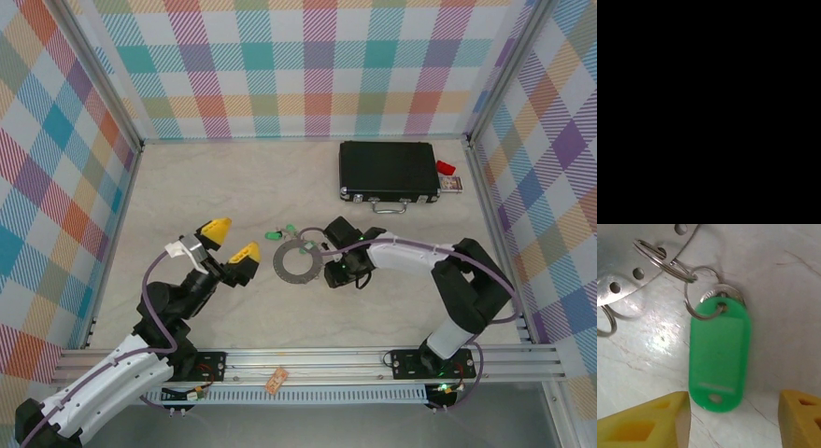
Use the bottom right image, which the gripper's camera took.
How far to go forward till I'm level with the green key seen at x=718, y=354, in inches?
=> ~0.4 inches
